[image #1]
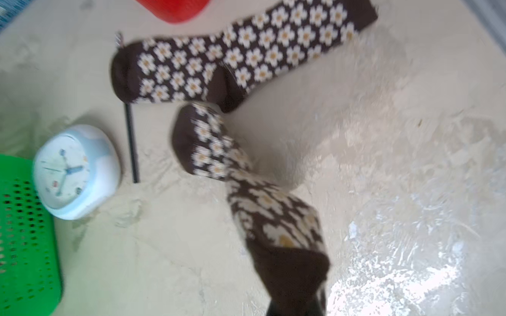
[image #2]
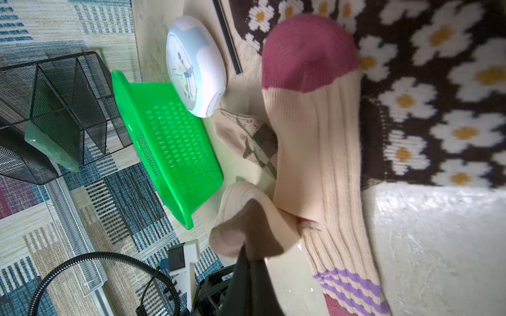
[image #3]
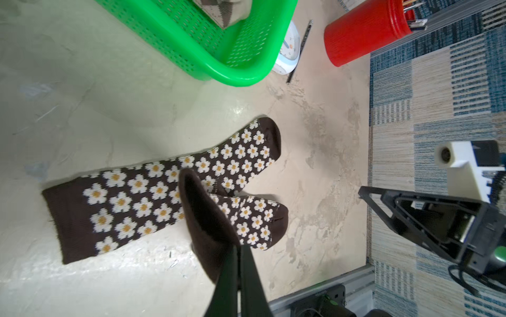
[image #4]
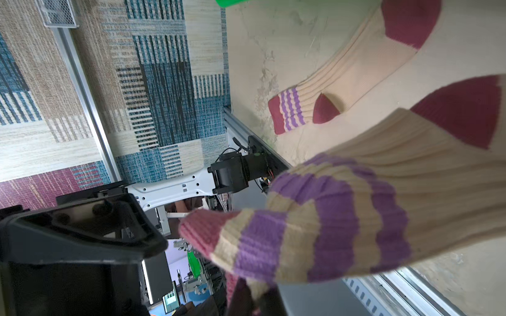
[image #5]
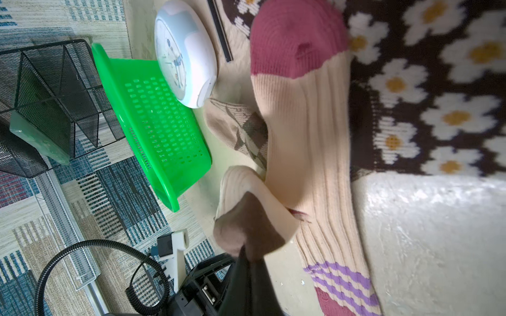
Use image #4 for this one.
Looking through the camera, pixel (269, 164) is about 53.4 centimeters away.
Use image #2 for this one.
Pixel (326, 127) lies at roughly 11.9 centimeters from the camera.
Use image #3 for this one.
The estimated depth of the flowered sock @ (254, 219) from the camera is 29.1 centimeters.
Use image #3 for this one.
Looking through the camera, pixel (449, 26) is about 52.7 centimeters away.
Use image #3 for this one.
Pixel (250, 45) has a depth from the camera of 24.0 centimeters.
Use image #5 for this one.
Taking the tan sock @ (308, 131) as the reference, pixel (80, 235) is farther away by 50.3 centimeters.
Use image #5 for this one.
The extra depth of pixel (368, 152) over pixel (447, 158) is 2.2 centimeters.
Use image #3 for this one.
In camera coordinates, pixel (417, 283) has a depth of 49.2 centimeters.
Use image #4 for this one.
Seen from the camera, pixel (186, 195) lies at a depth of 47.3 centimeters.
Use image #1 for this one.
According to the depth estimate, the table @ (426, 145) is 23.4 centimeters from the camera.
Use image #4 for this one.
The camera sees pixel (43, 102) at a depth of 54.2 centimeters.
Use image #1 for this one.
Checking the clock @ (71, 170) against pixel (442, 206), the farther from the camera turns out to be the clock @ (71, 170).
